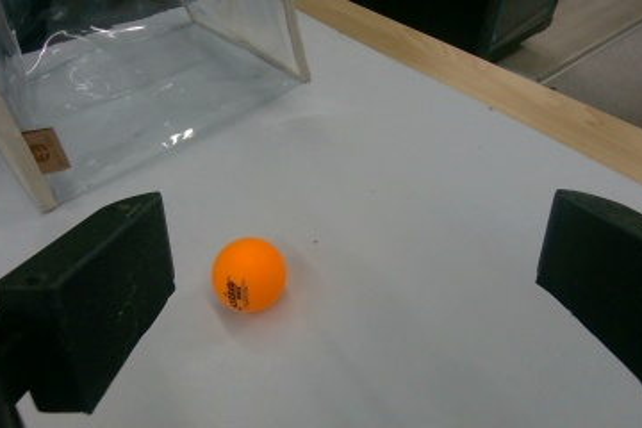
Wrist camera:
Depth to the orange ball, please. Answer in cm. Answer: 19.6 centimeters.
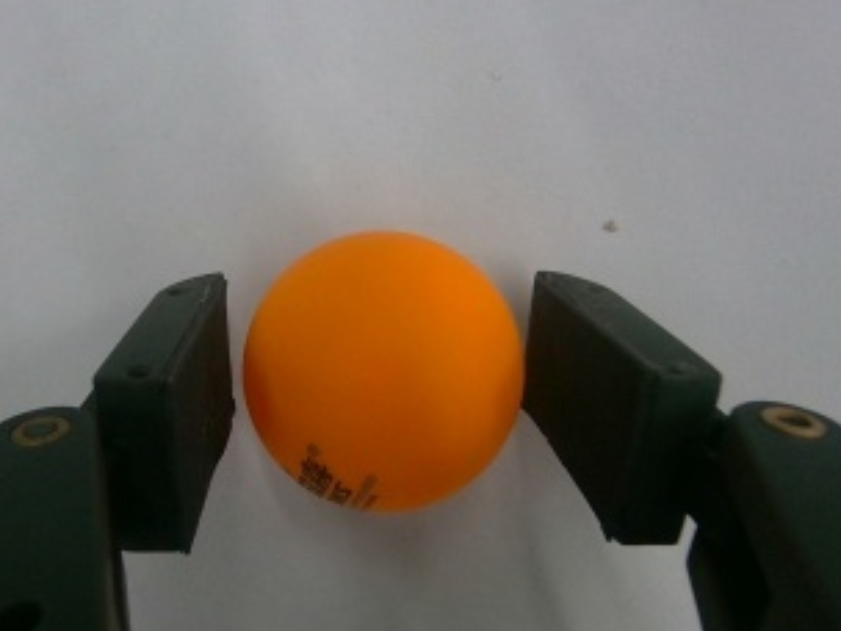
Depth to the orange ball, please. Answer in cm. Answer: 7.4 centimeters.
